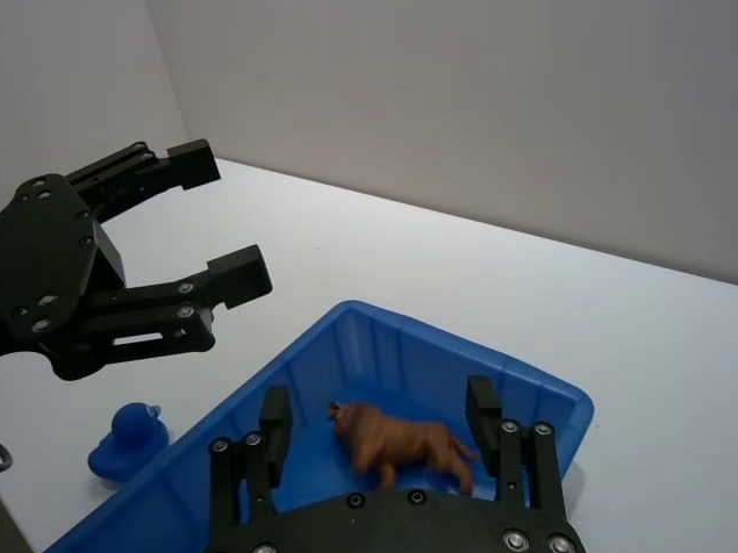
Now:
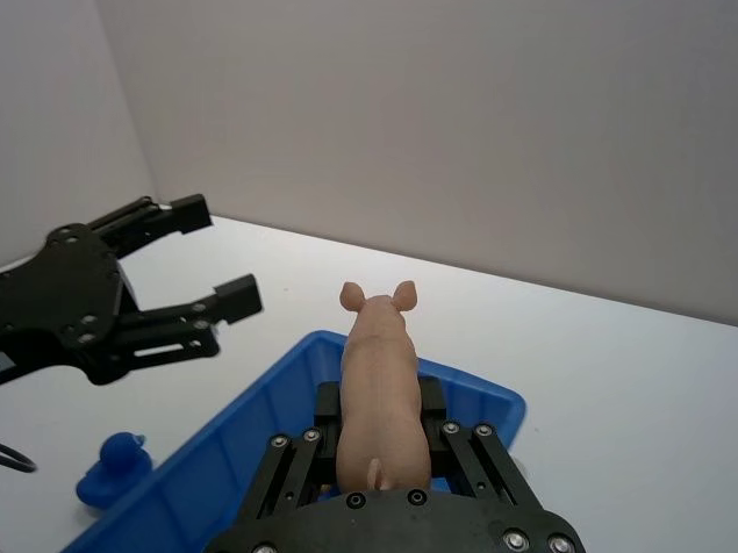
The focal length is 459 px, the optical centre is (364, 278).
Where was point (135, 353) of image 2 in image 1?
[112, 341]
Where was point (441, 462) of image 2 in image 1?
on the gripper
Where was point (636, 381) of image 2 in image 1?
[723, 375]
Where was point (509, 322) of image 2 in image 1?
[568, 296]
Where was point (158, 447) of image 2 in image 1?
[177, 417]
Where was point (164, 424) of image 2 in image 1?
[184, 392]
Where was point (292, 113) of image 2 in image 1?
[330, 51]
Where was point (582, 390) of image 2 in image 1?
[655, 382]
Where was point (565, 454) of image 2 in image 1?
[632, 459]
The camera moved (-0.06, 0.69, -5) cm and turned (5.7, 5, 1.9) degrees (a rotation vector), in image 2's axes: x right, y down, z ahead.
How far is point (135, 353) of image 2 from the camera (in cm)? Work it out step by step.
In image 1: (112, 341)
Lens distortion: small
Without the rotation = (112, 341) rotated by (-5.7, -5, -1.9) degrees = (54, 403)
Parallax in x = 54 − 135 = -81 px
Pixels from centre = 54 − 364 = -310 px
Depth = (focal length × move right − pixels from centre × move ahead) ÷ parallax = (459 × (-0.06) − (-310) × (-5)) ÷ (-81) = (-27.54 − 1550) ÷ (-81) = -1577.54 ÷ (-81) = 19.5 cm
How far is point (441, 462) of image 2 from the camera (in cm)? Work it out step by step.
In image 1: it moves with the camera, so can't triangulate
Depth ≈ 13.7 cm
